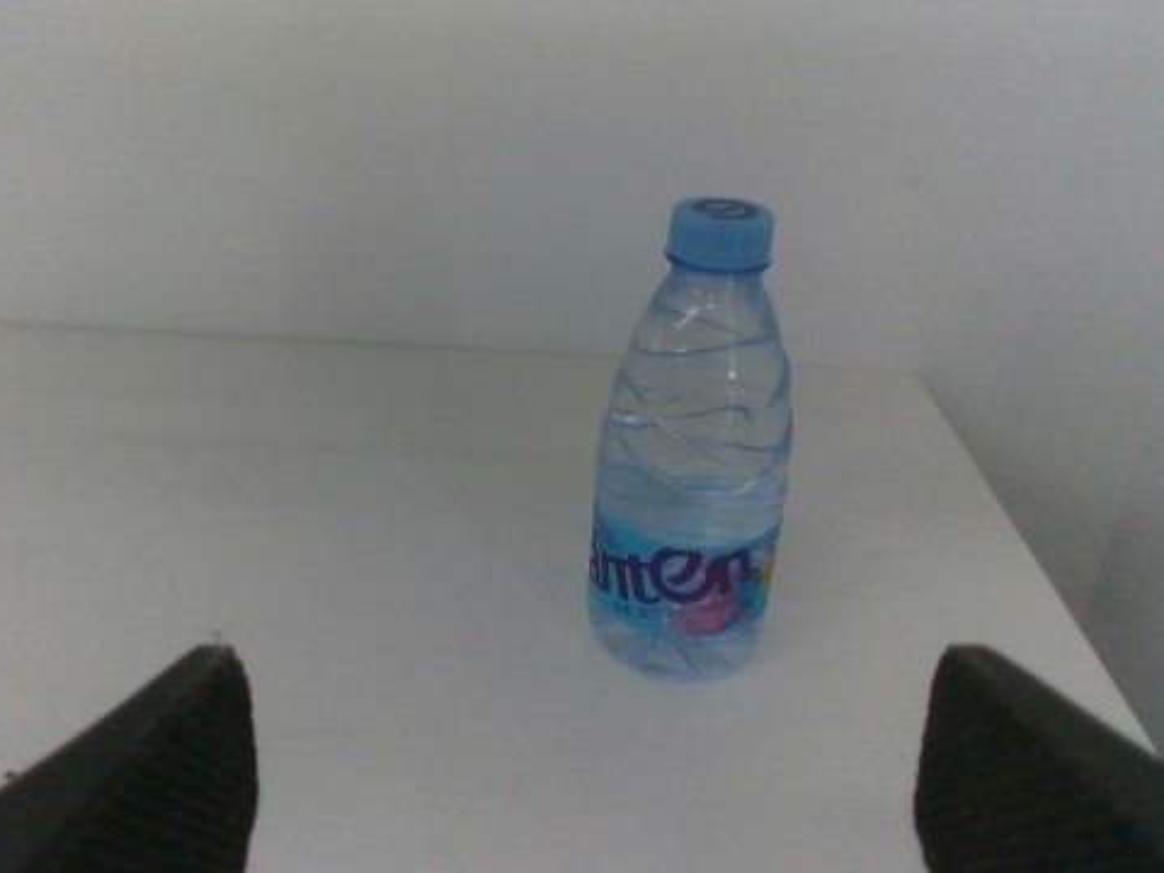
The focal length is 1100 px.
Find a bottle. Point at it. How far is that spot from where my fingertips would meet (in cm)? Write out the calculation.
Where the fingertips would meet: pixel (591, 728), depth ≈ 11.9 cm
Bottle: pixel (694, 425), depth ≈ 35.1 cm
Ahead = object depth − fingertip depth = 35.1 − 11.9 = 23.2 cm
Right of the fingertips ≈ 4.6 cm
Down from the fingertips ≈ -3.5 cm
Straight-line distance = √(ahead² + right² + down²) = √(23.2² + 4.6² + (-3.5)²) = 23.9 cm
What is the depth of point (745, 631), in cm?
39.2
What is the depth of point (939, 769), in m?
0.113
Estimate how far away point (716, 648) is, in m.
0.388
